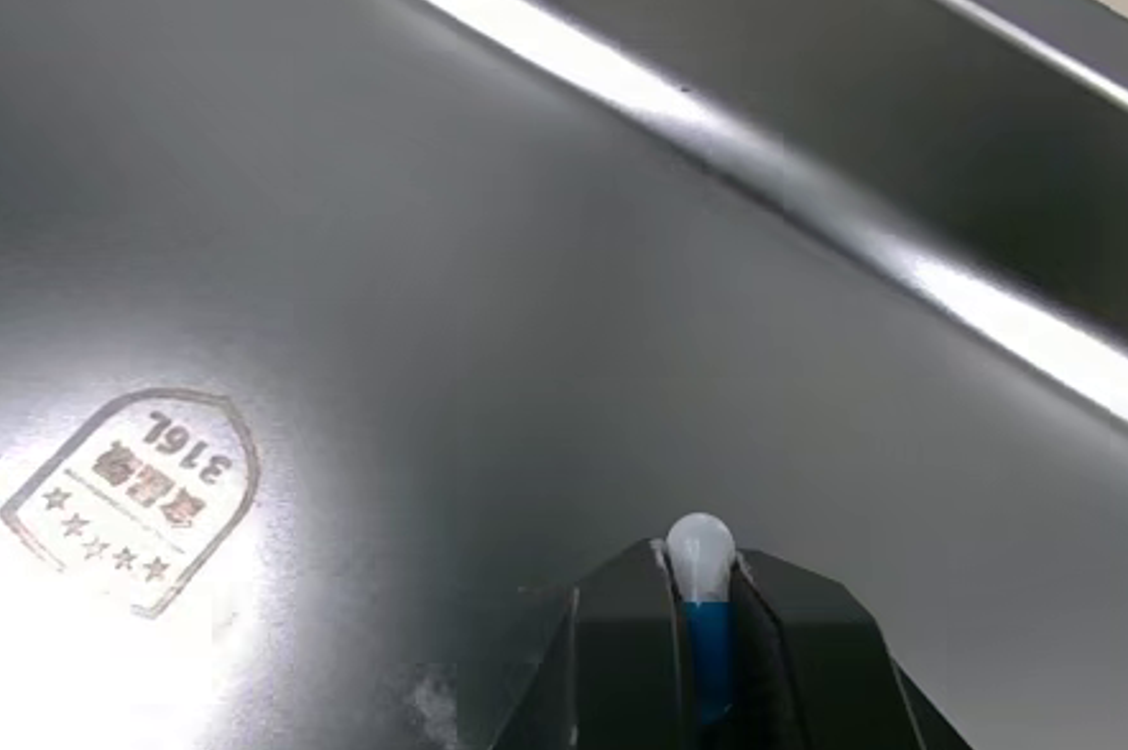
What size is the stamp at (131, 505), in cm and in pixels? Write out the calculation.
Actual span: about 2.4 cm
Edges: (69, 573), (226, 402)
Span in the image = sqrt((226 - 69)^2 + (573 - 402)^2) = 232 px
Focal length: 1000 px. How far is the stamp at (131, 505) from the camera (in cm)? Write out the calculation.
Distance from the camera = focal length * actual span / span in the image = 1000 * 2.4 / 232 = 10.3 cm
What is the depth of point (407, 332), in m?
0.12
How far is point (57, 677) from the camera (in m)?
0.10
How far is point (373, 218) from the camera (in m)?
0.12
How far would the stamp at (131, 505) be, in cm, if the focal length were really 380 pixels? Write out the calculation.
Distance from the camera = focal length * actual span / span in the image = 380 * 2.4 / 232 = 3.9 cm
